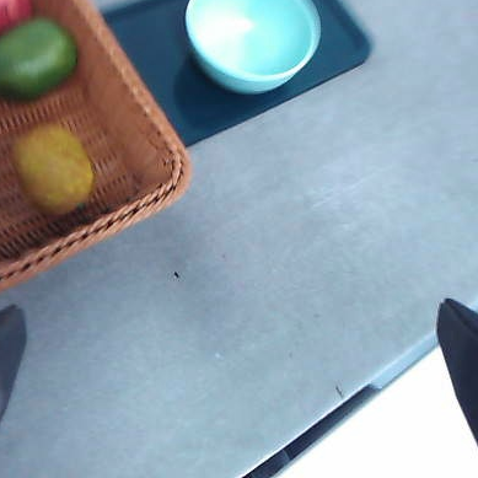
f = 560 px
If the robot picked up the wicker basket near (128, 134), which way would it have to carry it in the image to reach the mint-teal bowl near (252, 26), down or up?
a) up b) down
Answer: a
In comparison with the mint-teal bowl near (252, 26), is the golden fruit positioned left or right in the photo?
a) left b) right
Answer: a
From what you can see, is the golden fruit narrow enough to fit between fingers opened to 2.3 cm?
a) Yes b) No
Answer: b
